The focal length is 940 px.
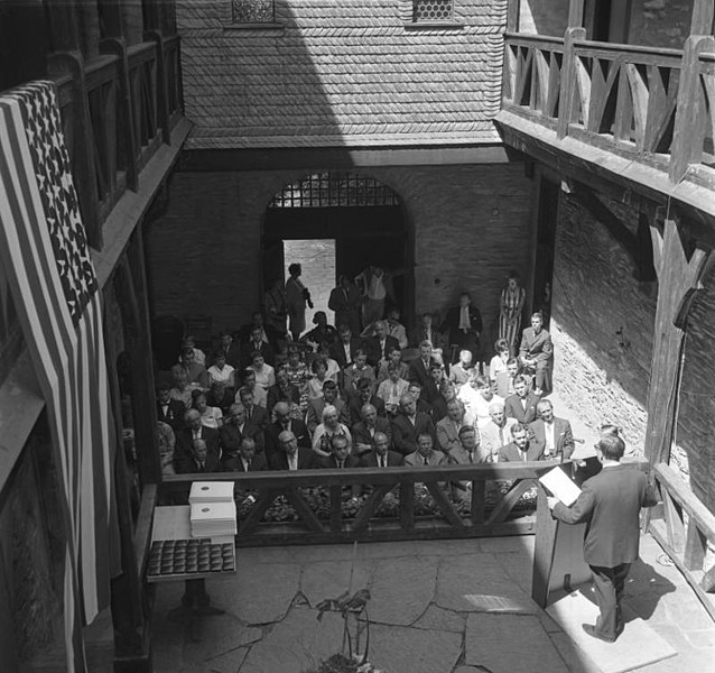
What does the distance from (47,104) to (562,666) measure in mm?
5458

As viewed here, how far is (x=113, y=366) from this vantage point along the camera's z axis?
609 cm

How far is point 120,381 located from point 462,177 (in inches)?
252

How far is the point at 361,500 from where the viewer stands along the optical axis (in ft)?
30.3

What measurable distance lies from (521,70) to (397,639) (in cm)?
683

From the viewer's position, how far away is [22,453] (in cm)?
361

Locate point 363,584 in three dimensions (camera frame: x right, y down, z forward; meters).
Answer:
(0.05, 2.19, 8.28)

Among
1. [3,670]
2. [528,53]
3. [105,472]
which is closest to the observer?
[3,670]

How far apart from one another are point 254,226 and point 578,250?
16.7 ft

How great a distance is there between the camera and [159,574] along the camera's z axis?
6.92 metres

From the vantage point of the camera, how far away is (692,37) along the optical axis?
23.5 ft

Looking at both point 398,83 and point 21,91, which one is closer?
point 21,91

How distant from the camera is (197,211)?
1458cm

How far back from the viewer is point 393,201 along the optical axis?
50.2 ft

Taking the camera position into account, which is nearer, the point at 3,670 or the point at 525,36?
the point at 3,670

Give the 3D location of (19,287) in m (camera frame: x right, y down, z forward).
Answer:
(-1.35, -0.20, 3.76)

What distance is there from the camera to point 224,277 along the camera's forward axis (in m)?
14.8

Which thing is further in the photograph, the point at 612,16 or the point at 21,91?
the point at 612,16

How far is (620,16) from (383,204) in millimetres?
4991

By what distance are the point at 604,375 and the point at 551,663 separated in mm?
5012

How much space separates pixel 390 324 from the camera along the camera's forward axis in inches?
518

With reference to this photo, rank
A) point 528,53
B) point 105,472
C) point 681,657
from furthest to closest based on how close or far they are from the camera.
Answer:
1. point 528,53
2. point 681,657
3. point 105,472

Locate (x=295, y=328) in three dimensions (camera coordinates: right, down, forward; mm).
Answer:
(-936, -126, 14125)
